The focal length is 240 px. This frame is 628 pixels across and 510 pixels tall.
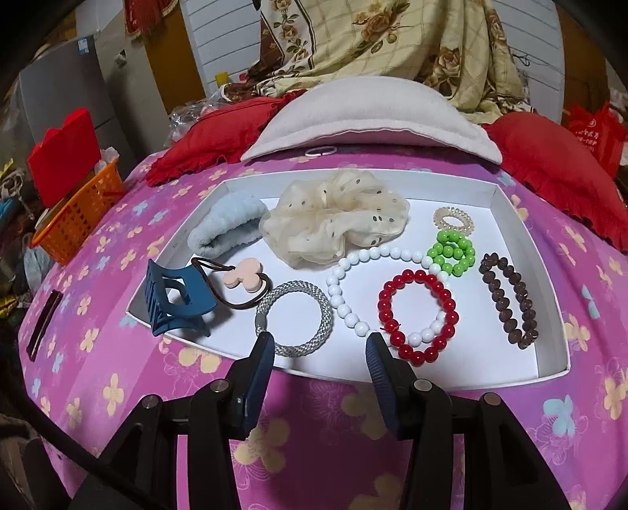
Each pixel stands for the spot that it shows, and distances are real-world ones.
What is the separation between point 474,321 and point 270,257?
176 mm

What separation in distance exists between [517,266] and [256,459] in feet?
0.82

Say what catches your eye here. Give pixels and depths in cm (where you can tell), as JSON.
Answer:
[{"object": "white pillow", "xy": [369, 118], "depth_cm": 29.4}, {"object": "cream scrunchie", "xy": [334, 224], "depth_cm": 18.4}, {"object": "pink flowered blanket", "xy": [326, 432], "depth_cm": 12.0}, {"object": "pale blue band", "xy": [224, 228]}, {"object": "brown bead bracelet", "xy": [509, 300]}, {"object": "white bead strand", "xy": [355, 275]}]

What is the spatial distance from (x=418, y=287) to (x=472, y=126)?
0.985ft

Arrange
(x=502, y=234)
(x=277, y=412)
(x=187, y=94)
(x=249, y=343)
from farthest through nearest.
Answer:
(x=187, y=94), (x=502, y=234), (x=249, y=343), (x=277, y=412)

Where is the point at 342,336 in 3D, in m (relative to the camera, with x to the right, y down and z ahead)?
(0.017, 0.038, 0.157)

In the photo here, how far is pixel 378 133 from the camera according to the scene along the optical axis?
11.71 inches

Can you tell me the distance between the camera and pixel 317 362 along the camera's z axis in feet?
0.49

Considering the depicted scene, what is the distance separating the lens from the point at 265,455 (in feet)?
0.37

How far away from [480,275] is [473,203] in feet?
0.34

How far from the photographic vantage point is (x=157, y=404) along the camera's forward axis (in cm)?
6.2

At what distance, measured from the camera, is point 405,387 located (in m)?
0.08

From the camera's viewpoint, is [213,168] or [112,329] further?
[213,168]

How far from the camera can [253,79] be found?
711 millimetres

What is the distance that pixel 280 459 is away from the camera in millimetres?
111

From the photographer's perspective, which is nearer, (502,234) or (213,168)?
(502,234)

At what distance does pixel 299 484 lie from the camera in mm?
100

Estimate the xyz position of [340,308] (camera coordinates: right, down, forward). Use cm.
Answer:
(1.7, 2.0, 16.4)
